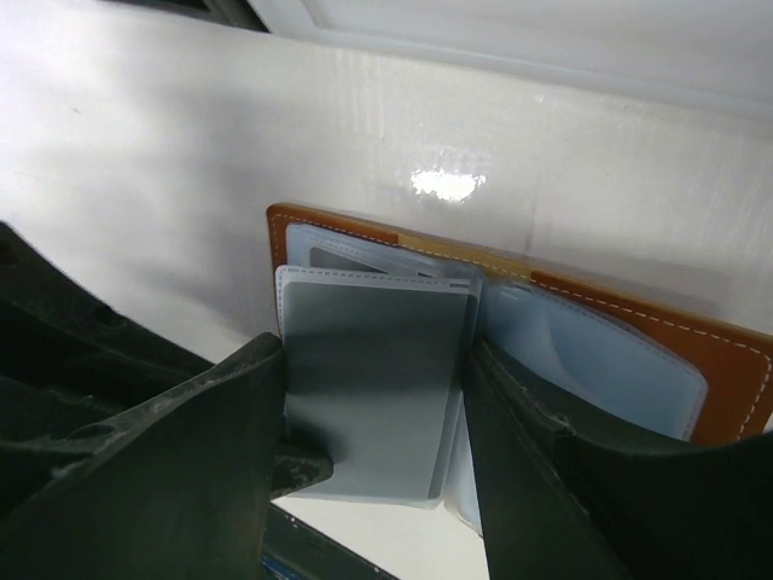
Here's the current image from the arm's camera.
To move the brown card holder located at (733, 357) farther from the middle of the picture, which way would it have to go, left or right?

Right.

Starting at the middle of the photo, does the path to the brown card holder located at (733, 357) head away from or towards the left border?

Away from.

